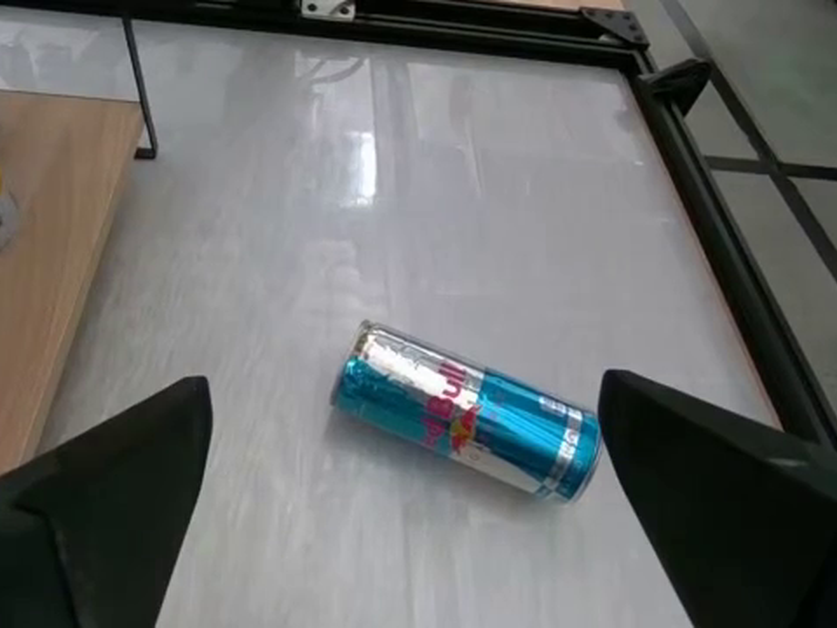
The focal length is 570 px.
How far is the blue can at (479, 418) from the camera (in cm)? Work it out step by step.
True span: about 13.4 cm
Opposite edges: (346, 362), (593, 466)
Span in the image = sqrt((593 - 346)^2 + (466 - 362)^2) = 268 px
Distance = focal length * true span / span in the image = 570 * 13.4 / 268 = 28.5 cm
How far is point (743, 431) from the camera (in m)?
0.082
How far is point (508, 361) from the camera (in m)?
0.365
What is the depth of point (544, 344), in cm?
37.5
